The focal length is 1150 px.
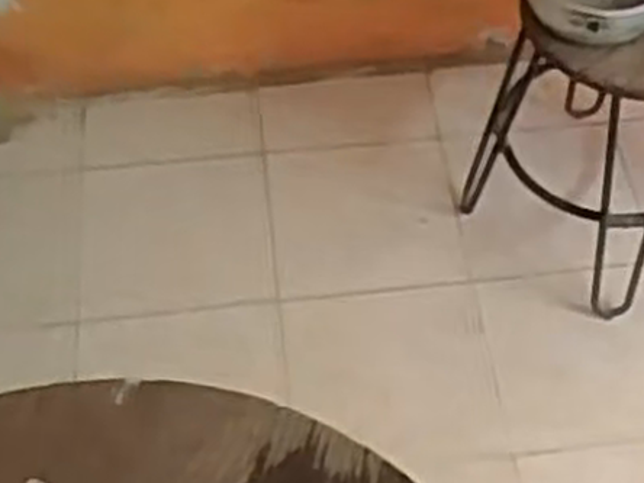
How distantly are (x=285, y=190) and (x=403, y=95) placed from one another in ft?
0.987

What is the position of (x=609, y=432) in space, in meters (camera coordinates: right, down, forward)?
(0.417, 0.277, 1.637)

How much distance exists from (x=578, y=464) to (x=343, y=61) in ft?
3.007

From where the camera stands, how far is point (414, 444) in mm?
1634

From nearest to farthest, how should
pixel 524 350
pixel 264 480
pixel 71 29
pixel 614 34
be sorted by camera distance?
pixel 264 480
pixel 614 34
pixel 524 350
pixel 71 29

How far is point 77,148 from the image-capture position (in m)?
2.018

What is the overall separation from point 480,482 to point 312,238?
500 mm

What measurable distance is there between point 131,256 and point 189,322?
0.164 meters

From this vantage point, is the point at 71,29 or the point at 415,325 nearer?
the point at 415,325

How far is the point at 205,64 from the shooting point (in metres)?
2.084

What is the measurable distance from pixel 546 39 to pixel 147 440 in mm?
887

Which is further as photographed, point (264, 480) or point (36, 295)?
point (36, 295)

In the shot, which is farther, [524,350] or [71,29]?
[71,29]

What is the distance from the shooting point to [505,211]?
186.4cm

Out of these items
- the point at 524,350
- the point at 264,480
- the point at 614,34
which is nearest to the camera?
the point at 264,480

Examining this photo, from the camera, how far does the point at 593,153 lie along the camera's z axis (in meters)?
1.922

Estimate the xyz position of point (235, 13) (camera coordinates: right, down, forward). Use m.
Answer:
(-0.150, -0.399, 2.021)

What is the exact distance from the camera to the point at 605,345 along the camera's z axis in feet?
5.730

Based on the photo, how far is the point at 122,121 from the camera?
2068 millimetres

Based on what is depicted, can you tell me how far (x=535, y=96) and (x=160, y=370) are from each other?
78.4cm

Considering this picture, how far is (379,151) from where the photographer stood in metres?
2.008

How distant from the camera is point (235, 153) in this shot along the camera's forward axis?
6.642 feet

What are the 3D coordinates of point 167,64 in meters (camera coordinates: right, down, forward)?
(-0.273, -0.315, 2.066)
